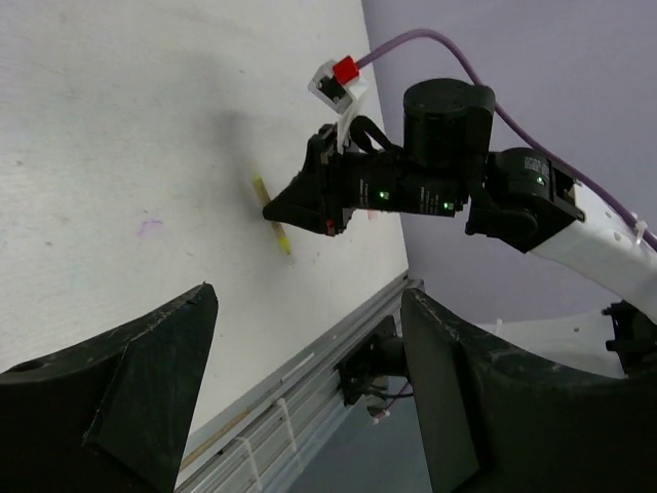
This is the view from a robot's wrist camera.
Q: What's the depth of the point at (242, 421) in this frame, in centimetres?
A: 41.6
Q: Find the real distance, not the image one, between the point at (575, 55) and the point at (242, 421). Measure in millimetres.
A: 764
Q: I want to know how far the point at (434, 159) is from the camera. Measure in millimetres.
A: 331
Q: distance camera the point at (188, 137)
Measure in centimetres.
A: 38.7
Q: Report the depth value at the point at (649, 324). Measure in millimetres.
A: 419
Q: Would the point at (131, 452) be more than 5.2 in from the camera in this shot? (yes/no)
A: no
